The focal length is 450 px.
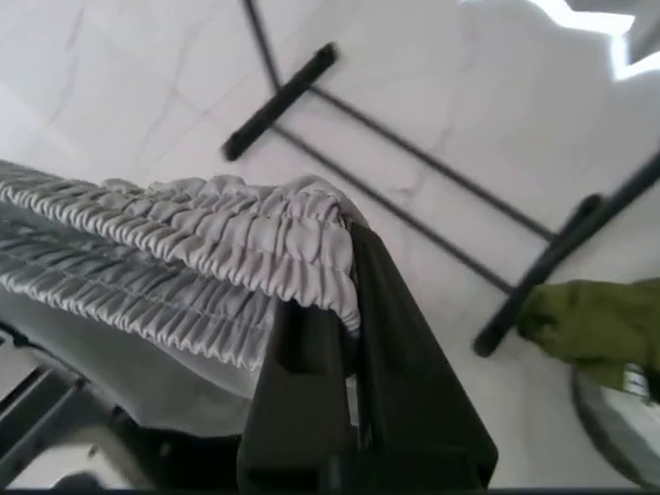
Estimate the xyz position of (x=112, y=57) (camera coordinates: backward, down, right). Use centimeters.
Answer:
(-128.1, -57.4, -65.6)

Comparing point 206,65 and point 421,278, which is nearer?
point 421,278

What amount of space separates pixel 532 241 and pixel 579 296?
522 mm

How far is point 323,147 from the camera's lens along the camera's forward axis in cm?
107.8

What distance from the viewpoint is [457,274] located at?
933 millimetres

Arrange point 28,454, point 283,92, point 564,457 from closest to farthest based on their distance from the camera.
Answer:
point 28,454
point 564,457
point 283,92

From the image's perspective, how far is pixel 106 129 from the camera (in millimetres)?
1186

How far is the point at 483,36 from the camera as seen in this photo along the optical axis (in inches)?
44.78

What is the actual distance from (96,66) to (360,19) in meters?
0.790

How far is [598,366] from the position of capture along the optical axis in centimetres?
43.9

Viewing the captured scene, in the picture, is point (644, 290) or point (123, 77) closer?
point (644, 290)

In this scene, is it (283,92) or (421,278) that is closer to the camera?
(421,278)

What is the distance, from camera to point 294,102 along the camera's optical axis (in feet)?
3.722

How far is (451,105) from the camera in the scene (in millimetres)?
1078

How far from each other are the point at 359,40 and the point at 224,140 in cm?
44.9

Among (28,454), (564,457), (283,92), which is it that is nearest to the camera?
(28,454)

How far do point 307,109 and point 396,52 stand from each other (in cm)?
27.6

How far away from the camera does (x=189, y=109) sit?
117.3 cm

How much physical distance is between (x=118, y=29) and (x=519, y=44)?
45.20 inches

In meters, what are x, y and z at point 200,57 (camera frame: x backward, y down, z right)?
(-1.234, -0.543, -0.371)

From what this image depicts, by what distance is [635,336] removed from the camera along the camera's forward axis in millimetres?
423

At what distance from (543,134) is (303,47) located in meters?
0.647

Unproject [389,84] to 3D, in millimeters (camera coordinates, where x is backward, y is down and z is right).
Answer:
(-1120, -408, 148)
